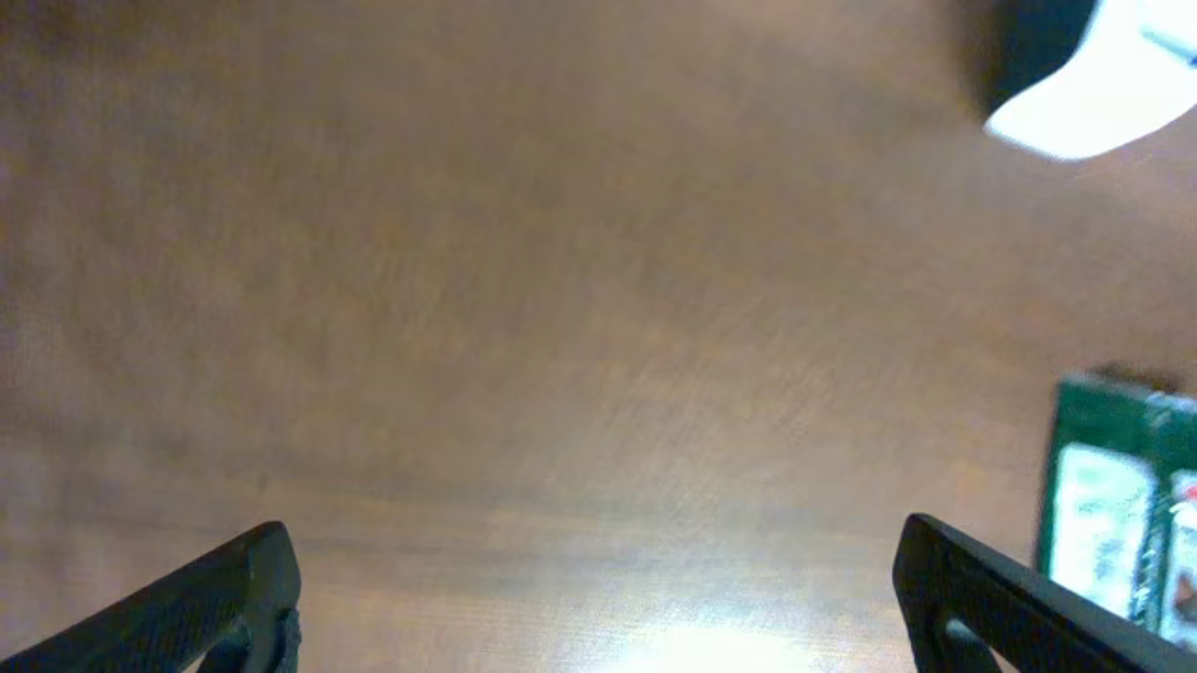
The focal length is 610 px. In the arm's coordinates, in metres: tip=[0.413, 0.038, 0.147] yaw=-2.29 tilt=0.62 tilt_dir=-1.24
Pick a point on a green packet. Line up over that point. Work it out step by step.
Green packet: pixel (1115, 552)
Spot straight below the gripper: (466, 448)
Error right in the image ≈ 0.367 m
Error up in the image ≈ -0.070 m
Image right, in the arm's axes = (cos(yaw), sin(yaw)) = (cos(-2.29), sin(-2.29)) = (-0.659, -0.752)
Image up, in the arm's axes = (-sin(yaw), cos(yaw)) = (0.752, -0.659)
Move = error right × image right + error up × image up = 0.367 × (-0.659, -0.752) + (-0.070) × (0.752, -0.659) = (-0.294, -0.230) m
Target = tip + move = (0.413, 0.038) + (-0.294, -0.230) = (0.119, -0.192) m
Distance to move = √((-0.294)² + (-0.230)²) = 0.373 m
Lined up already (within 0.02 m)? 0.373 ≥ 0.02, so no
